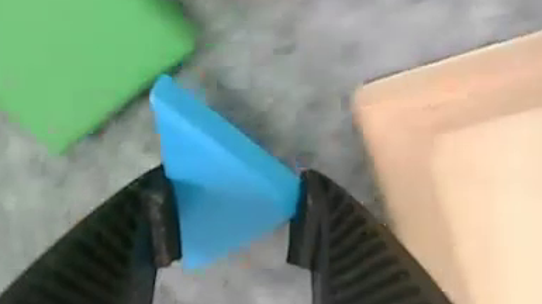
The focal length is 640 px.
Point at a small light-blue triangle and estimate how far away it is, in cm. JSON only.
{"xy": [214, 158], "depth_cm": 11.1}
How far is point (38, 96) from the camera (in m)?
0.12
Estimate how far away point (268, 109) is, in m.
0.12
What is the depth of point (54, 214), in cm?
13.9
